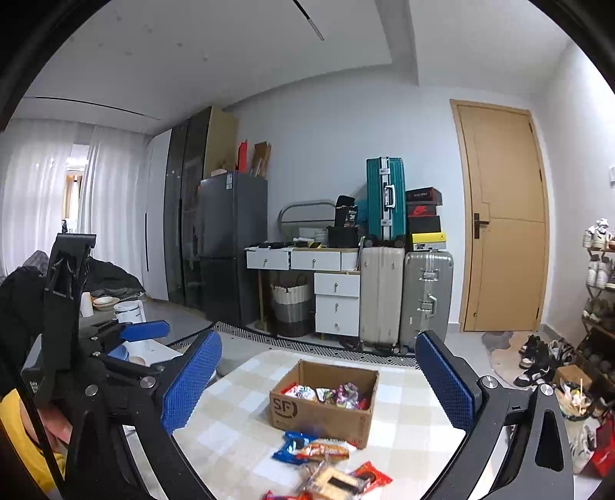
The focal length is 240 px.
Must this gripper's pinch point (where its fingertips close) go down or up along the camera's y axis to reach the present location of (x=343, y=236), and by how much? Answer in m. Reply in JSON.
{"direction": "up", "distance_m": 0.263}

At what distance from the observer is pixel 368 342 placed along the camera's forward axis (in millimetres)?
1698

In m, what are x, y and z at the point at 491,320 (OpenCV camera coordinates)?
(1.663, 0.520, 1.780)

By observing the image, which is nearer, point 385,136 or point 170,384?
point 170,384

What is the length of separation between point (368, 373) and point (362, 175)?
194.1cm

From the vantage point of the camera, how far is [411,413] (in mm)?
443

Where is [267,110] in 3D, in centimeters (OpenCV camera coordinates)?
(-60.6, -187.5, 233.2)

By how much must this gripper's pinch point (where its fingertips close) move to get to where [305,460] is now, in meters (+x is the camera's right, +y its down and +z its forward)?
(-0.023, 0.300, 0.179)

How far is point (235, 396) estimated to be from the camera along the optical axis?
51.7 centimetres

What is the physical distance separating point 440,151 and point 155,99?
3.18 m

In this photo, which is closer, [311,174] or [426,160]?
[426,160]

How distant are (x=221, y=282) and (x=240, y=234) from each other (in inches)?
20.16

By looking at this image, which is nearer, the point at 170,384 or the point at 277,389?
the point at 170,384

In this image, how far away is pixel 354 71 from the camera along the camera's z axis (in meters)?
1.92

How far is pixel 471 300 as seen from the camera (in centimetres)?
184.2

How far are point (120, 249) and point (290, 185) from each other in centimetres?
263.6

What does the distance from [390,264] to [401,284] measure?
6.31 inches

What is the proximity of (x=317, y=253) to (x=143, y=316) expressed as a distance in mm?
1262

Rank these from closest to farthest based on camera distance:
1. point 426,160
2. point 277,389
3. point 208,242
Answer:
point 277,389 < point 426,160 < point 208,242

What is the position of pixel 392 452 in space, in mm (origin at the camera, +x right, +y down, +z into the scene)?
(142, 355, 330)

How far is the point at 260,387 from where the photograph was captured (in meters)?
0.57

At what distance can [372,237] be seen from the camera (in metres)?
1.67

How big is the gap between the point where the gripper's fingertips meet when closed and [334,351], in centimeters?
168.4

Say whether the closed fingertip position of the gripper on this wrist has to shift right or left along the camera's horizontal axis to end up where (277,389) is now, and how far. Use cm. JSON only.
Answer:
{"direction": "left", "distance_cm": 8.3}

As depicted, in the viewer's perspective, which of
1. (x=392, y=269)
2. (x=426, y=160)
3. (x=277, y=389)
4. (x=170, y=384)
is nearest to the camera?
(x=170, y=384)

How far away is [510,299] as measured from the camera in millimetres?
1693

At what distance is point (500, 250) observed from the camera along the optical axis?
5.566 feet
